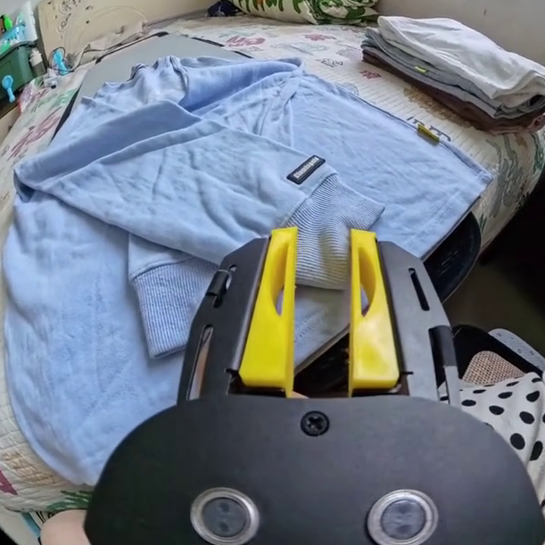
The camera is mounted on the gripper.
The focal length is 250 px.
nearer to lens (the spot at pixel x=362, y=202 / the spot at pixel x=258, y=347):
the spot at pixel x=258, y=347
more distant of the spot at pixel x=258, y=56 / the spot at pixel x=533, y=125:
the spot at pixel x=258, y=56
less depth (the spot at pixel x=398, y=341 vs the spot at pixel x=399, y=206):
the spot at pixel x=398, y=341
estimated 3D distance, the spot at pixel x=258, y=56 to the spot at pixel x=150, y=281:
77.6 cm
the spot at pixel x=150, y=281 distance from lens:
23.2 cm
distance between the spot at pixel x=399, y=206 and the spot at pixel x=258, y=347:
25.8 cm
